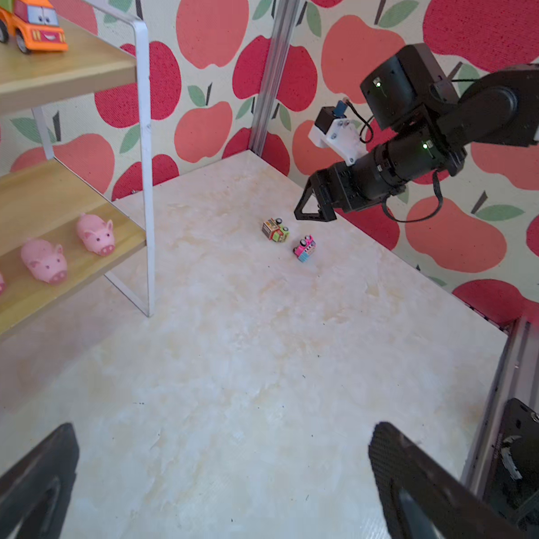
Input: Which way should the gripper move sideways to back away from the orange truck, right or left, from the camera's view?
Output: right
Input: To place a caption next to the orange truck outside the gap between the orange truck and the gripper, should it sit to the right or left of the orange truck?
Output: left
